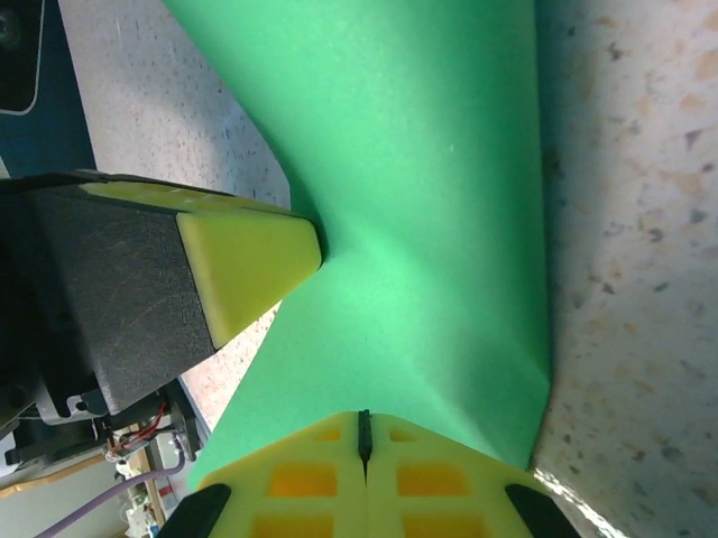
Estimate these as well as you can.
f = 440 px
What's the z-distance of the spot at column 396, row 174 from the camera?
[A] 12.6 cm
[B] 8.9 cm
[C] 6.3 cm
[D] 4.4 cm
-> [B] 8.9 cm
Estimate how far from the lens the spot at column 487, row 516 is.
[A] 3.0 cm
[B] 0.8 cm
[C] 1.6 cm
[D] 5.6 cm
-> [D] 5.6 cm
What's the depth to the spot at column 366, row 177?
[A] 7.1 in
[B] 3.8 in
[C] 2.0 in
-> [B] 3.8 in
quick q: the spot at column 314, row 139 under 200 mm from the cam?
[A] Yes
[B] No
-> [A] Yes
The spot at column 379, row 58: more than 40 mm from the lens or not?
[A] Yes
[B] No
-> [A] Yes
